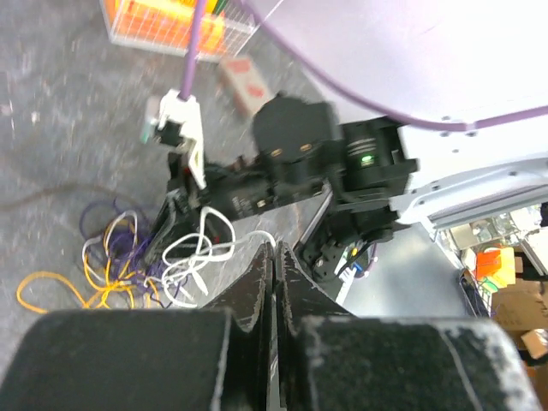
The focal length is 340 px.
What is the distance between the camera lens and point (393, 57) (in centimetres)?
66.1

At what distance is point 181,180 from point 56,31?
296mm

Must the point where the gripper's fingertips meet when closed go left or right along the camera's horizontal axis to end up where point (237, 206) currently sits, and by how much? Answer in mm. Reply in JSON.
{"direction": "left", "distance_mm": 38}

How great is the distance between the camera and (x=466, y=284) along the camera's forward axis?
84.9 centimetres

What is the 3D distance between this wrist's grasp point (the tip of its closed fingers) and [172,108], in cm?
17.4

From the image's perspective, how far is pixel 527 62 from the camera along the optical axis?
565 millimetres

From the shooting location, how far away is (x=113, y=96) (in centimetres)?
43.5

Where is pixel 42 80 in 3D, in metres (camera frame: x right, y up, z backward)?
(-0.276, 0.146, -0.387)

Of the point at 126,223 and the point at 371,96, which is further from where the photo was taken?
the point at 371,96

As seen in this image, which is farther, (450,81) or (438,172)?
(450,81)

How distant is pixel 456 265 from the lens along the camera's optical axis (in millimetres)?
865

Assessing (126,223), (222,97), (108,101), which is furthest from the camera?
(222,97)

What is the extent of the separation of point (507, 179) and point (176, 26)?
1.601 feet

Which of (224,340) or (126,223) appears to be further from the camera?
(126,223)

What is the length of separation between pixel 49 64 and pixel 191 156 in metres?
0.261

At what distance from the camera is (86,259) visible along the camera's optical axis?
1.171ft

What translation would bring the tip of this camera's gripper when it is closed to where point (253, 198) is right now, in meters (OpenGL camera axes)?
(-0.023, 0.027, -0.174)

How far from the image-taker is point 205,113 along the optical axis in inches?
20.48

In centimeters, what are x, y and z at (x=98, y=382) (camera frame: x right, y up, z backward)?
(-1.6, -1.6, -3.0)

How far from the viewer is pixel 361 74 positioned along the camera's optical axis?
0.710 m

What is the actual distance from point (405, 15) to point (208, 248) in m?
0.560

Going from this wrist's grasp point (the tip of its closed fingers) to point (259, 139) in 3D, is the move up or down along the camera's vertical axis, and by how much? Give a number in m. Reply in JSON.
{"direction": "up", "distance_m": 0.069}

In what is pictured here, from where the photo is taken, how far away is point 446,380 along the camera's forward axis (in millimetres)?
30

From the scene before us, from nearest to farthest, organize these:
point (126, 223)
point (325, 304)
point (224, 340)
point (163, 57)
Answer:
1. point (224, 340)
2. point (325, 304)
3. point (126, 223)
4. point (163, 57)

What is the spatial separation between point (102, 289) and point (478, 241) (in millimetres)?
854

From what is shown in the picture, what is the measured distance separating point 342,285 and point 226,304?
1.730 feet

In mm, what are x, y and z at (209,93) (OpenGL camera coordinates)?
(-113, 181, -539)
